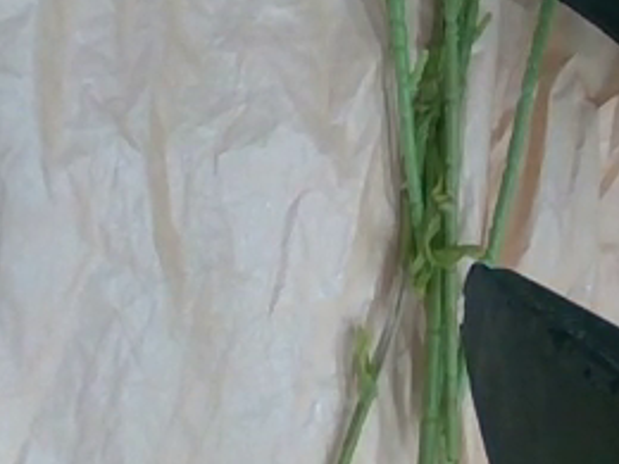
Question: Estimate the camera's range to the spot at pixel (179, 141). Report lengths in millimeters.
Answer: 336 mm

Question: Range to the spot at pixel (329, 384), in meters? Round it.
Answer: 0.38 m

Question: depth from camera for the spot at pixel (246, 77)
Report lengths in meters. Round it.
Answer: 0.35 m

